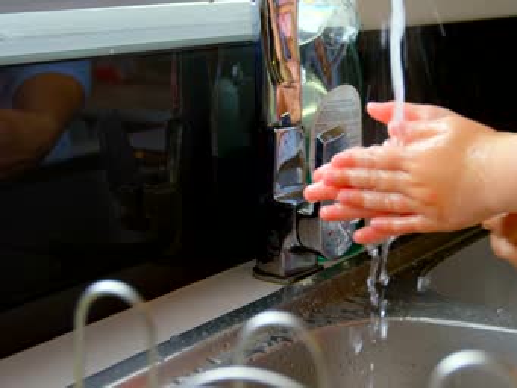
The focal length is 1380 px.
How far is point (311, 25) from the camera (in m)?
0.97
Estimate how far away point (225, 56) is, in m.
0.97
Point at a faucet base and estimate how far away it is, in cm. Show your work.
Location: (281, 278)
Edge pixels: (253, 276), (323, 267)
Size in pixels = √((323 − 253)² + (276 − 267)²) = 71 px
Actual size ≈ 4.9 cm
Depth = focal length × actual size / size in pixels = 1380 × 4.9 / 71 = 95.2 cm
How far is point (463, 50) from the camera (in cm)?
123.5
